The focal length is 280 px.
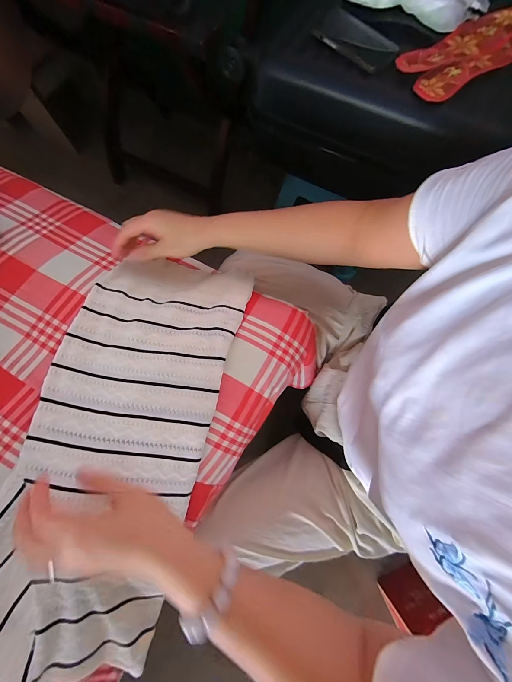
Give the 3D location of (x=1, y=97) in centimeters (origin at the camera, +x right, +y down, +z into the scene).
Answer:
(-85.1, -82.2, 89.7)

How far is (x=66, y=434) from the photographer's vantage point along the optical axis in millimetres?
351

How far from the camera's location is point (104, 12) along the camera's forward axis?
18.14 inches

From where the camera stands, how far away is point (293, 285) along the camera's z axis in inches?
20.24

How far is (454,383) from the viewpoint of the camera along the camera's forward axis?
0.232 metres

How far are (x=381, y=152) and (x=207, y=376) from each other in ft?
1.641

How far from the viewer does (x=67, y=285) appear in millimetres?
421

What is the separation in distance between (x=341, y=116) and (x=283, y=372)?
46.2cm

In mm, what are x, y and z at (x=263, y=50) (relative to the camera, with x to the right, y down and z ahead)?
(13, -523, 461)

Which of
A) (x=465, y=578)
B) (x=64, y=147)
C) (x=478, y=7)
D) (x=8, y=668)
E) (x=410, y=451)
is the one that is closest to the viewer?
(x=465, y=578)

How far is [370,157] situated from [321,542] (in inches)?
26.21

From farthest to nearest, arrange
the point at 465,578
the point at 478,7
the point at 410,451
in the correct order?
the point at 478,7 → the point at 410,451 → the point at 465,578

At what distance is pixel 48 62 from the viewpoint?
802 mm

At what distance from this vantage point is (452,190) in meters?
0.242

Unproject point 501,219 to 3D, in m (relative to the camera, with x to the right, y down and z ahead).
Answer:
(0.179, -0.090, 0.195)

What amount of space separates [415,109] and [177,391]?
1.854ft

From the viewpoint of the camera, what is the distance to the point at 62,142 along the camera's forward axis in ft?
3.383

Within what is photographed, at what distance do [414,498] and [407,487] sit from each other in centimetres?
1.1

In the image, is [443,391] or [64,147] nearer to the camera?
[443,391]

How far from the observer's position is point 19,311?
1.347ft

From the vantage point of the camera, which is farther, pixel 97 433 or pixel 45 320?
pixel 45 320

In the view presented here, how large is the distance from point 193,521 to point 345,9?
2.770ft
